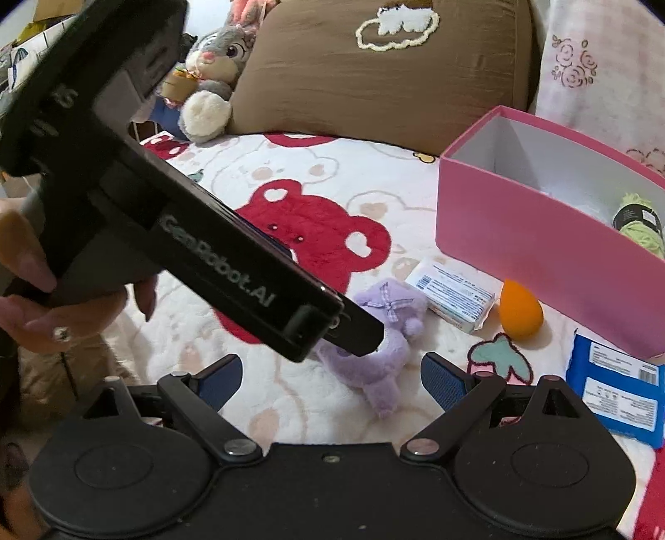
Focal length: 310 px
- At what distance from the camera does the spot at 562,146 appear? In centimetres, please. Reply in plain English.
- The depth of the spot at 562,146 is 27.7 cm.
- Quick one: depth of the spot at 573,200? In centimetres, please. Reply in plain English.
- From the lens, the spot at 573,200 is about 31.1 cm away.
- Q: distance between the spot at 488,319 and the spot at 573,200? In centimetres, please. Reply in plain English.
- Taking depth into account, the spot at 488,319 and the spot at 573,200 are 24.4 cm apart.
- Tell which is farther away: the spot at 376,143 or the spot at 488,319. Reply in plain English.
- When the spot at 376,143 and the spot at 488,319 are compared by camera distance, the farther is the spot at 376,143.
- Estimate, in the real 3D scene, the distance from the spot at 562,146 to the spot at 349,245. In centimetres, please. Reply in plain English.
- Measured in 3D, the distance from the spot at 562,146 to the spot at 349,245 is 30.7 cm.
